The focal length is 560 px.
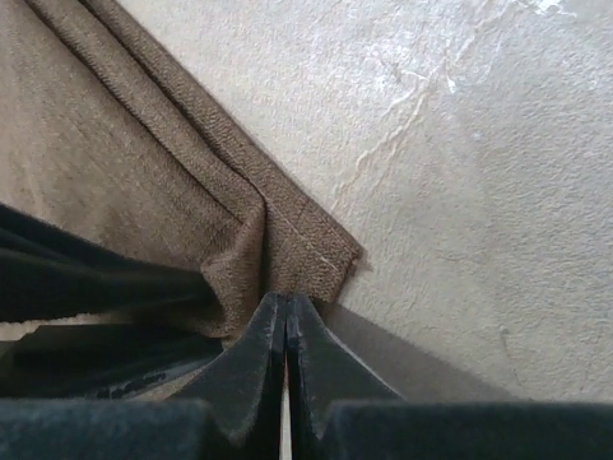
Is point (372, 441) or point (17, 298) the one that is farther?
point (17, 298)

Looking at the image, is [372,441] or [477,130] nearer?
[372,441]

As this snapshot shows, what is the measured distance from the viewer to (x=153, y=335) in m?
0.160

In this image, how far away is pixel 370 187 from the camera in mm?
134

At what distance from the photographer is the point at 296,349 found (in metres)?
0.101

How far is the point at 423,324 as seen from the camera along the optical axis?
5.11 inches

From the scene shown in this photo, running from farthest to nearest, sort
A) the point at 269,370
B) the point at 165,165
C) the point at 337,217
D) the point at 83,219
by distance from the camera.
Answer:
1. the point at 83,219
2. the point at 165,165
3. the point at 337,217
4. the point at 269,370

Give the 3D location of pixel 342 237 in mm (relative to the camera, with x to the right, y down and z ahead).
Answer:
(9, 2, 140)

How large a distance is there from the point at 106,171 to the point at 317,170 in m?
0.093

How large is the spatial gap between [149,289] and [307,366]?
63 millimetres

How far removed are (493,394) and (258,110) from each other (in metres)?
0.095

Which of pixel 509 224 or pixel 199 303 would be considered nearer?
pixel 509 224

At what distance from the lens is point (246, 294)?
0.156 meters

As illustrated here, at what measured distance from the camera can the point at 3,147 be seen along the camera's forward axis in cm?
26.5

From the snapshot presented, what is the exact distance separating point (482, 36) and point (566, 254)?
45 millimetres

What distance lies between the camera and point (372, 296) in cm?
13.9

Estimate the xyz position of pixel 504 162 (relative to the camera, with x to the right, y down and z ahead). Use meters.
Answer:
(0.039, -0.013, 0.111)

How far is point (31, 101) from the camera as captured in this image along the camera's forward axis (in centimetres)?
23.0

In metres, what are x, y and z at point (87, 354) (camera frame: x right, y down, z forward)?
(-0.057, 0.032, 0.140)

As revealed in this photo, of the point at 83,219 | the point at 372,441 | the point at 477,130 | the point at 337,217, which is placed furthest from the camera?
the point at 83,219

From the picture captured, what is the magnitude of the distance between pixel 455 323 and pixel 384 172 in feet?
0.125

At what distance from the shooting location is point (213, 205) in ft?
0.548

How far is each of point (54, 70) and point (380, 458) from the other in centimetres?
21.9
